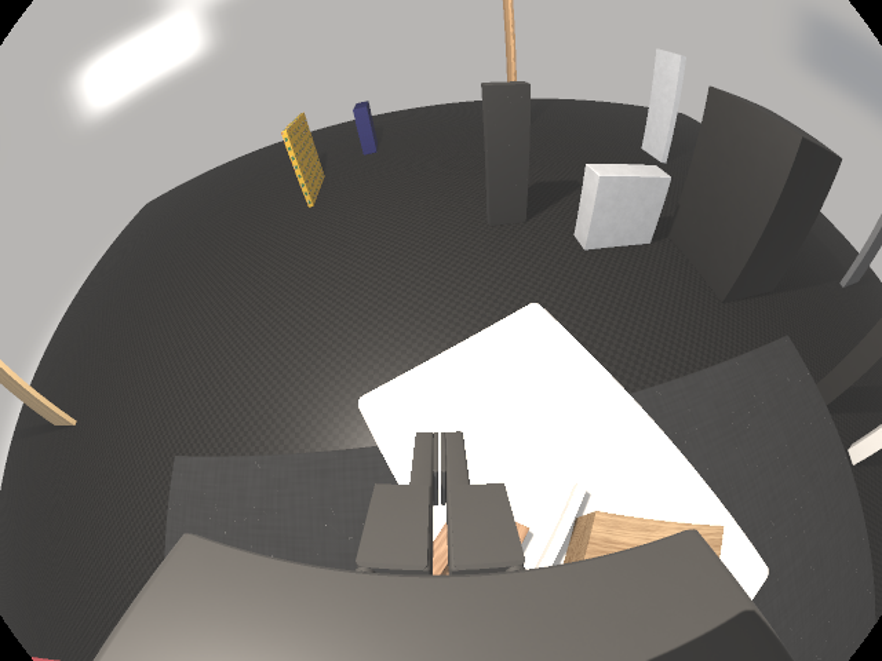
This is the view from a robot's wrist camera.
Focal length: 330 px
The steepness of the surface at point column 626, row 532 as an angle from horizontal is 0 degrees.
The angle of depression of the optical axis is 52 degrees.
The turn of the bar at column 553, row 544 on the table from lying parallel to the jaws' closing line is 59 degrees.
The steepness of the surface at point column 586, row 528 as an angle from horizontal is 89 degrees.
